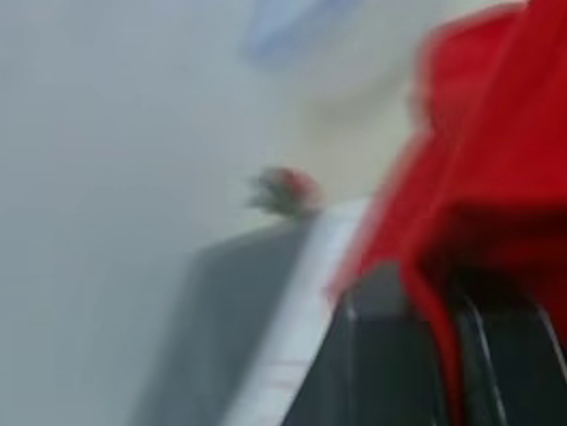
(1) I'm trying to tell which is farther from the camera, the spot at (527, 317) or the spot at (251, 5).
Solution: The spot at (251, 5).
(2) What depth would a depth sensor at the camera report for the spot at (516, 298)?
Solution: 75 mm.
(3) What is the true 3D distance from the spot at (506, 268) to the spot at (527, 317)?
Solution: 8 mm.
(4) depth of the spot at (506, 268)
Solution: 80 mm.
(5) Is the spot at (319, 185) in excess of 400 mm from the lens? True or false?
Solution: True.
(6) Please report the distance between the lens and the spot at (527, 272).
Solution: 81 mm.
(7) Along the viewing direction, how far away is the spot at (399, 345)?
Solution: 69 mm.
